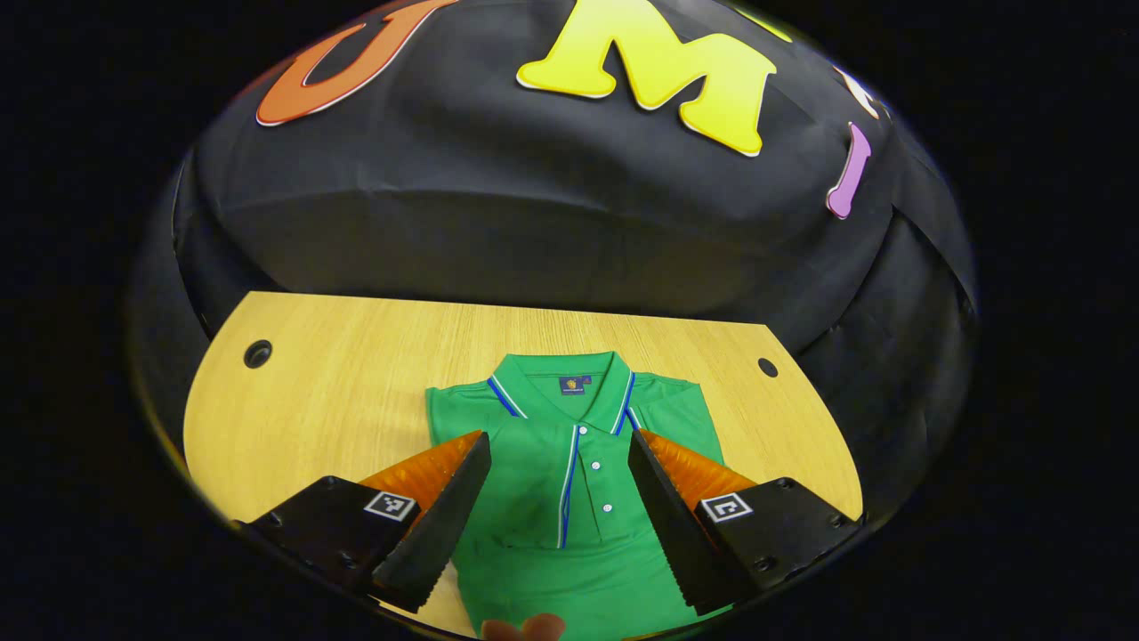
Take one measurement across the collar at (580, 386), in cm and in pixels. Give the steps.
Physical size ≈ 15.8 cm
Endpoints: (495, 371), (629, 396)
Apparent size = sqrt((629 - 495)^2 + (396 - 371)^2) = 136 px
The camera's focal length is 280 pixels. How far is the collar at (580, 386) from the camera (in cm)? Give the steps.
Distance = focal length * physical size / apparent size = 280 * 15.8 / 136 = 32.5 cm
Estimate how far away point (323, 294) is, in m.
0.32
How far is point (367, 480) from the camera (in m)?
0.07
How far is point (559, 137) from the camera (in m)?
0.24
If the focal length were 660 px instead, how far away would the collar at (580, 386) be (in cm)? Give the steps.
Distance = focal length * physical size / apparent size = 660 * 15.8 / 136 = 76.7 cm
